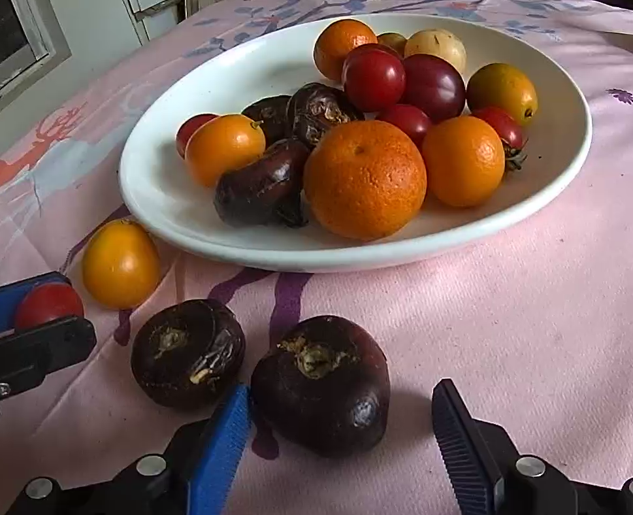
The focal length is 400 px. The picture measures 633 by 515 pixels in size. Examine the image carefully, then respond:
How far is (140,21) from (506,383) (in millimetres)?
1597

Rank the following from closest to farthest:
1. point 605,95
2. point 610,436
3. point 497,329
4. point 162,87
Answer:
point 610,436, point 497,329, point 605,95, point 162,87

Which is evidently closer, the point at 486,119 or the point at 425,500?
the point at 425,500

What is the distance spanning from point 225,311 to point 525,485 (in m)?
0.109

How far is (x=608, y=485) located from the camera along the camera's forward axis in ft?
0.278

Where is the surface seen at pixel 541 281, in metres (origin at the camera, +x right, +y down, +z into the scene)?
(0.089, 0.008, 0.142)

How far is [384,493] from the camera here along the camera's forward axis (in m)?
0.104

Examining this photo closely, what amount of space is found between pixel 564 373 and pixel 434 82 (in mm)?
145

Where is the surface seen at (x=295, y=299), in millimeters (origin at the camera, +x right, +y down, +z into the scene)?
(-8, 16, 155)

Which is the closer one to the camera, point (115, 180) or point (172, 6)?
point (115, 180)

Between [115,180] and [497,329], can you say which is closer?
[497,329]

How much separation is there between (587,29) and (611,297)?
39.5 centimetres

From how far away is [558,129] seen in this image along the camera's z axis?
164 millimetres

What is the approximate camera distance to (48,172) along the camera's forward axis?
28.7 centimetres

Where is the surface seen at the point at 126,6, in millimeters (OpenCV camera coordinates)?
(-694, -912, 1124)

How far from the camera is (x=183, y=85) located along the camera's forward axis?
256 millimetres

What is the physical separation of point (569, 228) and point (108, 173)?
289 mm

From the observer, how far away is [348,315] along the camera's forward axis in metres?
0.147

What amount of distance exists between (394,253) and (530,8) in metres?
0.469

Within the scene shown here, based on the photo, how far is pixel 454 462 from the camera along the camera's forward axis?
0.088 metres

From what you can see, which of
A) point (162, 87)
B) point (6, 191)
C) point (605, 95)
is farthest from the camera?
point (162, 87)

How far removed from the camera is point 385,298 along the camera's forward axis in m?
0.149

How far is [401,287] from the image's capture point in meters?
0.150
